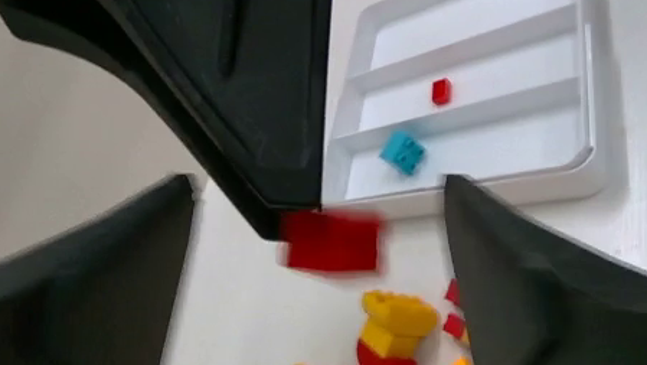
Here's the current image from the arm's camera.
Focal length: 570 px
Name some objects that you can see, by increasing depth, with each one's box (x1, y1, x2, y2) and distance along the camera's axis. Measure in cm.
- yellow block: [362, 291, 439, 338]; 43.2 cm
- yellow block: [360, 319, 421, 358]; 43.2 cm
- blue block: [380, 131, 425, 176]; 53.4 cm

